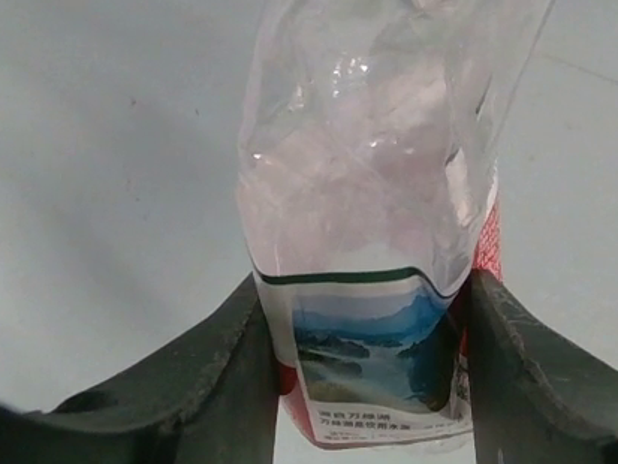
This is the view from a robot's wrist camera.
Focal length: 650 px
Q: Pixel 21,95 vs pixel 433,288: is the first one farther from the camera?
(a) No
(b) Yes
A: b
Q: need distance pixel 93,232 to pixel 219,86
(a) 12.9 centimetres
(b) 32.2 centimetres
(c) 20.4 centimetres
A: a
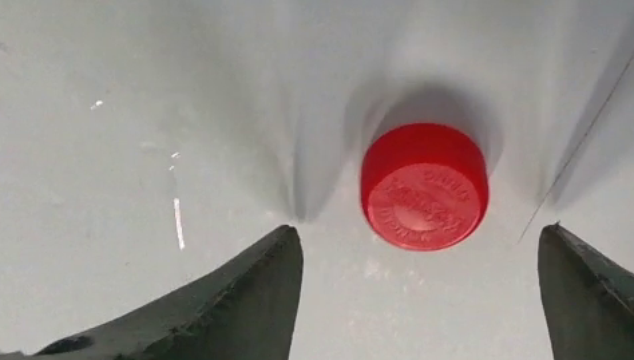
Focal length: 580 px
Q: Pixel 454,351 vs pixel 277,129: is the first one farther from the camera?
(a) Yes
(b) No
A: a
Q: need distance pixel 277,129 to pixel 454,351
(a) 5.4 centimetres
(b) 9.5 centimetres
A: b
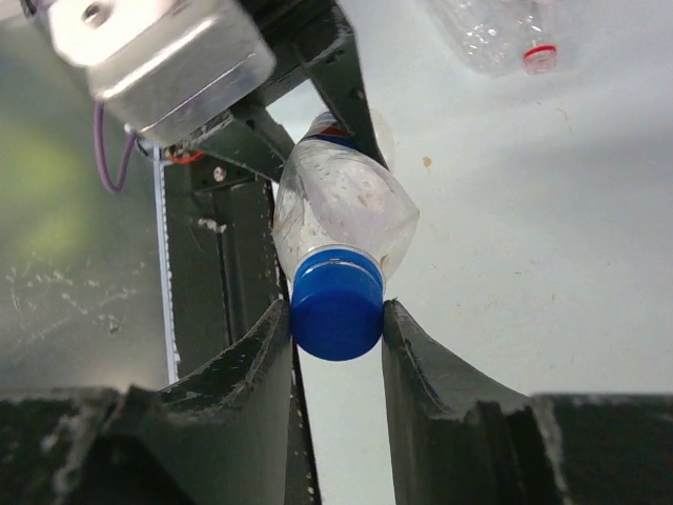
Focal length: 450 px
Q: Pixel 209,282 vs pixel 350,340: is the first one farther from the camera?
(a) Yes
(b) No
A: a
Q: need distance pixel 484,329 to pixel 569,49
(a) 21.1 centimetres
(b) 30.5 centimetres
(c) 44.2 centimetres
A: b
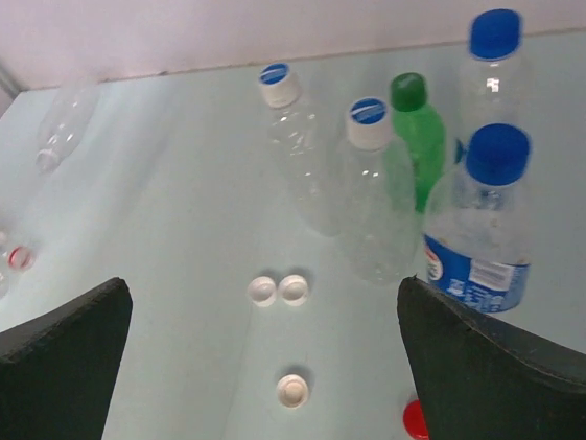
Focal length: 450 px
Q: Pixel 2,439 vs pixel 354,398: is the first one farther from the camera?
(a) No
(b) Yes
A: a
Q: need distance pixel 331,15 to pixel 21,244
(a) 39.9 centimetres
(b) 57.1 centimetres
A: b
